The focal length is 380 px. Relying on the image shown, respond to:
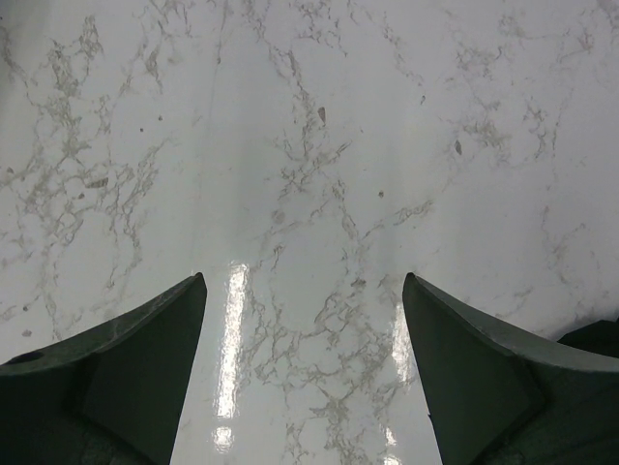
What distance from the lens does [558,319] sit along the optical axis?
313mm

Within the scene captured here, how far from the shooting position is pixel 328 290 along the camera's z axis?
34.2 cm

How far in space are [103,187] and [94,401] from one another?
0.361m

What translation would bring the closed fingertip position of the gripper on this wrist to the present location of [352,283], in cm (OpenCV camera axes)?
(4.2, 2.4, 19.0)

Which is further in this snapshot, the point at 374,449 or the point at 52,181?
the point at 52,181

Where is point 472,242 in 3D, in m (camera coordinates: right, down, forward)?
(0.143, 0.008, 0.328)

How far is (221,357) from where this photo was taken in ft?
1.148

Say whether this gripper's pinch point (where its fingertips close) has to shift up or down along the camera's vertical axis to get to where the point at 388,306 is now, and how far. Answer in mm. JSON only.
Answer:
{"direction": "down", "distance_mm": 44}

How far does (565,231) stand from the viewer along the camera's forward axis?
0.318 meters

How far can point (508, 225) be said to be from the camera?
32.5 centimetres

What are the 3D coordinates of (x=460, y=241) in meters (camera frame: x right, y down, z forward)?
(0.134, 0.007, 0.330)

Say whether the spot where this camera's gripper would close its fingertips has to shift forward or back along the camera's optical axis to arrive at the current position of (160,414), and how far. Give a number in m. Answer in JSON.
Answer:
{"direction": "back", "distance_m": 0.044}

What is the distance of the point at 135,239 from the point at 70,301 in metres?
0.093

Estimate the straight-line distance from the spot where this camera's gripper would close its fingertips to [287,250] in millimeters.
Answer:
202

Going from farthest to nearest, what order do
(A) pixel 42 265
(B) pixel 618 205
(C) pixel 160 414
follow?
(A) pixel 42 265 > (B) pixel 618 205 > (C) pixel 160 414

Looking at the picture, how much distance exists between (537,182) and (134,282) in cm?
38.2

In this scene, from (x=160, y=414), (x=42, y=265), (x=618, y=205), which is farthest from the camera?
(x=42, y=265)

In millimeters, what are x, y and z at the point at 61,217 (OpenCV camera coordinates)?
(-255, -16, 387)

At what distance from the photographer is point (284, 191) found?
0.356 meters

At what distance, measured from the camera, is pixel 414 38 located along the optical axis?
0.352 metres

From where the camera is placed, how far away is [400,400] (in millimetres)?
324

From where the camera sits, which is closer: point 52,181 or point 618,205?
point 618,205

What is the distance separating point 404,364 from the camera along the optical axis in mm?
327

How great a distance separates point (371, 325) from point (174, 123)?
274 mm

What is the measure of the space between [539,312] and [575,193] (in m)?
0.107

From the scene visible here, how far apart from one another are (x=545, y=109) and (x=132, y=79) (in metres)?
0.400
